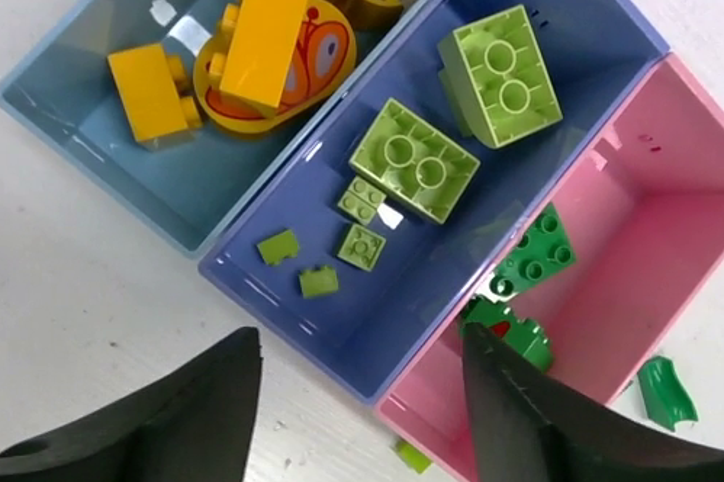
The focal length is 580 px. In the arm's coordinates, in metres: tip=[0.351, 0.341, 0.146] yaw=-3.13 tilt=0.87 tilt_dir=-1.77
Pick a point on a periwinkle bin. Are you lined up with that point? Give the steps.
Periwinkle bin: pixel (360, 334)
Where the gripper would land if it went straight down: (314, 299)
Error right in the picture ≈ 0.019 m
Error up in the picture ≈ -0.015 m
Picture right, in the arm's axes = (cos(yaw), sin(yaw)) = (cos(-3.13), sin(-3.13)) = (-1.000, -0.012)
Picture up, in the arm's axes = (-sin(yaw), cos(yaw)) = (0.012, -1.000)
Move = error right · picture right + error up · picture up = 0.019 · (-1.000, -0.012) + (-0.015) · (0.012, -1.000) = (-0.019, 0.015) m
Target = tip + move = (0.351, 0.341) + (-0.019, 0.015) = (0.332, 0.356) m
Distance to move = √((-0.019)² + 0.015²) = 0.024 m
Lined up (within 0.02 m)? 0.024 ≥ 0.02, so no
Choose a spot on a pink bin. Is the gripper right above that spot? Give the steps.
Pink bin: pixel (671, 182)
Where the gripper would land if it went straight down: (314, 299)
Error right in the picture ≈ 0.163 m
Error up in the picture ≈ 0.050 m
Picture right, in the arm's axes = (cos(yaw), sin(yaw)) = (cos(-3.13), sin(-3.13)) = (-1.000, -0.012)
Picture up, in the arm's axes = (-sin(yaw), cos(yaw)) = (0.012, -1.000)
Move = error right · picture right + error up · picture up = 0.163 · (-1.000, -0.012) + 0.050 · (0.012, -1.000) = (-0.162, -0.052) m
Target = tip + move = (0.351, 0.341) + (-0.162, -0.052) = (0.189, 0.289) m
Distance to move = √((-0.162)² + (-0.052)²) = 0.170 m
Lined up (within 0.02 m)? 0.170 ≥ 0.02, so no
